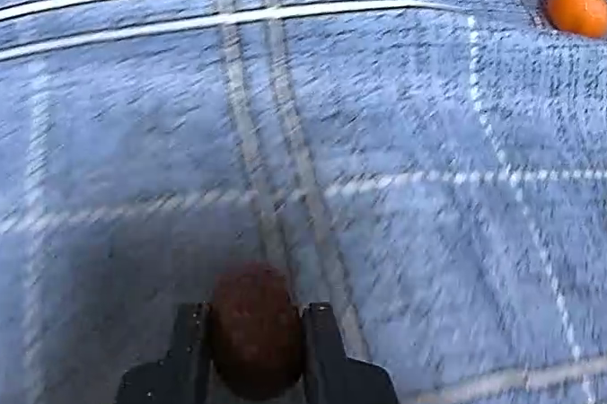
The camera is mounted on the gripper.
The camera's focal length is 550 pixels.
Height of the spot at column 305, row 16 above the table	2.3 cm
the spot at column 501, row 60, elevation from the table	1.5 cm
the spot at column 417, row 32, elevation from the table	2.0 cm
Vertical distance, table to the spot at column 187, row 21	2.0 cm
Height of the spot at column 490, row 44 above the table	2.1 cm
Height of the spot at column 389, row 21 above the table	2.3 cm
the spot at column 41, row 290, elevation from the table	0.0 cm
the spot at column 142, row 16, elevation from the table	2.2 cm
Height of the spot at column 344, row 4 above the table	2.6 cm
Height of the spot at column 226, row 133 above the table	0.0 cm
